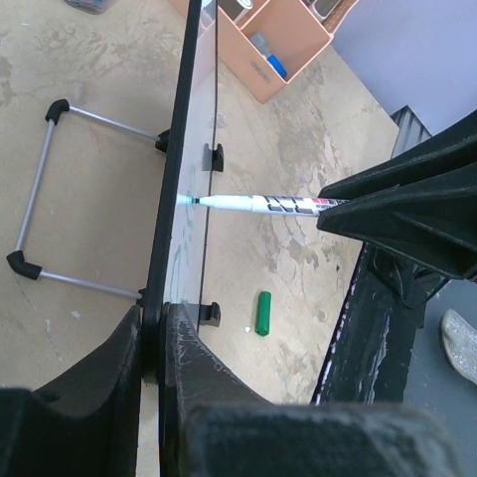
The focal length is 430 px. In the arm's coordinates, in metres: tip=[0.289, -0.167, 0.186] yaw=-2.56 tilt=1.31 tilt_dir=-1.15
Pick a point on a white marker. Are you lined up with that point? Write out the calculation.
White marker: pixel (259, 204)
Spot straight below the gripper: (38, 375)
Error right in the image ≈ 0.073 m
Error up in the image ≈ 0.079 m
Image right, in the arm's axes = (cos(yaw), sin(yaw)) = (cos(-2.56), sin(-2.56)) = (-0.836, -0.549)
Image up, in the arm's axes = (-sin(yaw), cos(yaw)) = (0.549, -0.836)
Move = error right × image right + error up × image up = 0.073 × (-0.836, -0.549) + 0.079 × (0.549, -0.836) = (-0.018, -0.106) m
New position = tip + move = (0.289, -0.167) + (-0.018, -0.106) = (0.271, -0.273) m
Length of the move = √((-0.018)² + (-0.106)²) = 0.108 m
Lined up (within 0.02 m)? 0.108 ≥ 0.02, so no
